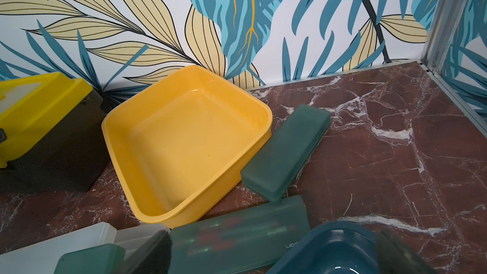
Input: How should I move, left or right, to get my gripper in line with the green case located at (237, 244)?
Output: Left.
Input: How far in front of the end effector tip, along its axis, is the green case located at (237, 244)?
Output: Approx. 11.4 centimeters.
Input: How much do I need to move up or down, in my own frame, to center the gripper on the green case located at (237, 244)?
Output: Down by 16.9 centimeters.
